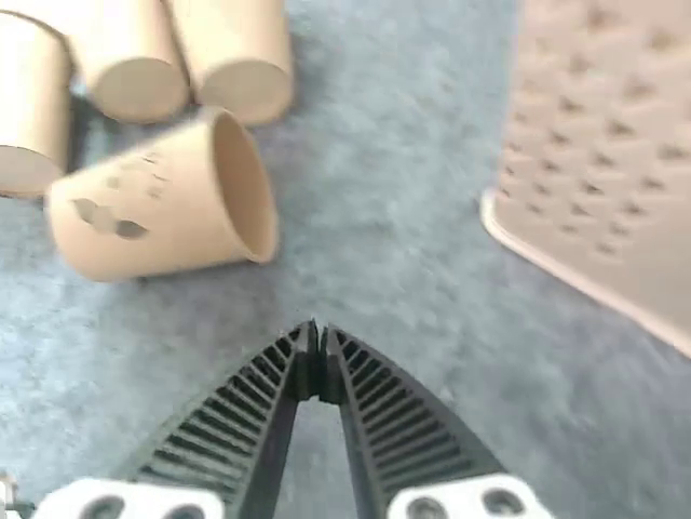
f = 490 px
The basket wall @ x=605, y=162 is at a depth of 16.2 cm.
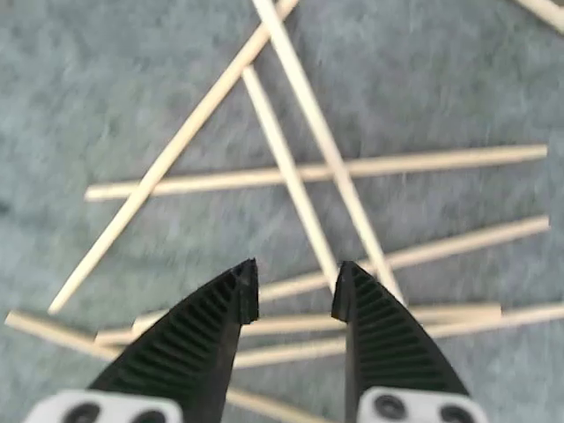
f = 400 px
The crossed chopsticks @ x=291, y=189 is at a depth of 17.3 cm.
